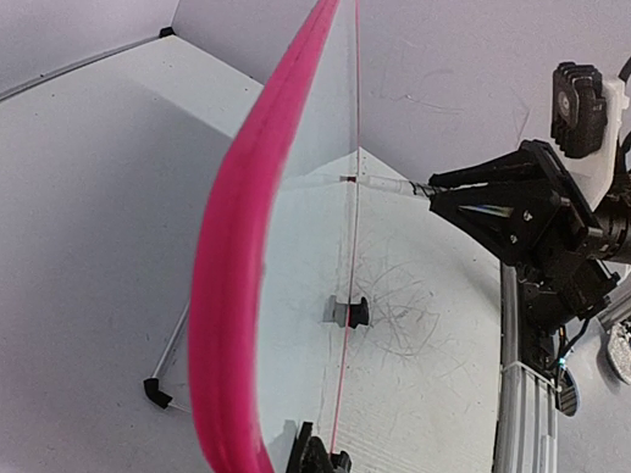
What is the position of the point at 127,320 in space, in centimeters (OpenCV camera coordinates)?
(-15.2, 6.8, 30.8)

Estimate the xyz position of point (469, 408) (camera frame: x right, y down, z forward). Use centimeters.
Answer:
(17.8, 19.5, 42.6)

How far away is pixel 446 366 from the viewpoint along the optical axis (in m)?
0.452

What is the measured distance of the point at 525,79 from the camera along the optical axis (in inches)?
22.56

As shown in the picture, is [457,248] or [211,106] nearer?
[211,106]

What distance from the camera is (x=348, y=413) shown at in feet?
1.162

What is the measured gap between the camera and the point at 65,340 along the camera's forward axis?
0.269m

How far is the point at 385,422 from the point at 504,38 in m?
0.564

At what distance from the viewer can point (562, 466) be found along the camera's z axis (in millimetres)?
425

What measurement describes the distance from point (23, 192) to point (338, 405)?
1.181 feet

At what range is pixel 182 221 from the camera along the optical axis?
15.86 inches

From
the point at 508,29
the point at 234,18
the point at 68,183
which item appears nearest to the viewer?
the point at 68,183

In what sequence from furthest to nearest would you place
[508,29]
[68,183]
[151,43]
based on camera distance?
[151,43]
[508,29]
[68,183]

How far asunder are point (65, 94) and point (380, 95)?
1.596 ft

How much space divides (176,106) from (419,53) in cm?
38.4

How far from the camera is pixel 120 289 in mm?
322

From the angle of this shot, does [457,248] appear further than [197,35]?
No

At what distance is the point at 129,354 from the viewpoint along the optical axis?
11.46 inches

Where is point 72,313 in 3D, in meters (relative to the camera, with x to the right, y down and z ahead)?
(-0.191, 0.062, 0.286)

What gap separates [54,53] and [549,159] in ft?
1.936

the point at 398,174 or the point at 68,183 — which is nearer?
the point at 68,183

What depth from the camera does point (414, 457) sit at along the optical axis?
352 mm

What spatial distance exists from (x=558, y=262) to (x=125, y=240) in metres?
0.355
